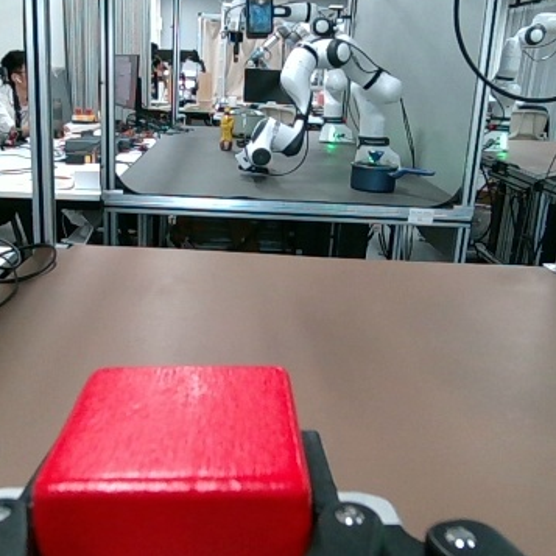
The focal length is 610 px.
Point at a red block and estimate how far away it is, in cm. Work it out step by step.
Position in the image: (172, 486)
Opposite edges: (35, 483), (307, 483)
Size in the image = 307 - 35 = 272 px
Actual size ≈ 4.7 cm
Depth = focal length × actual size / size in the image = 610 × 4.7 / 272 = 10.5 cm
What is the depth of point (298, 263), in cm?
132.2
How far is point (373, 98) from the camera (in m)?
2.442
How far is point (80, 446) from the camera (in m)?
0.112
